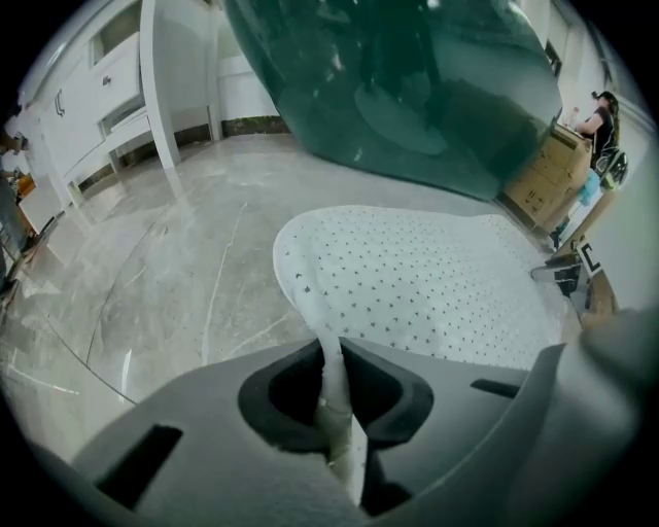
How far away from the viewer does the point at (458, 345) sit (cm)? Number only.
11.8

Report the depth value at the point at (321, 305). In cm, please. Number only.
12.7

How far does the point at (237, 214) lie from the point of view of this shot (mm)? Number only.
201

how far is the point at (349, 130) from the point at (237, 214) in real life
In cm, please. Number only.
28.7

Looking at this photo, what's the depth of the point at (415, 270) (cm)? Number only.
16.9

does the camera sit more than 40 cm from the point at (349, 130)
no

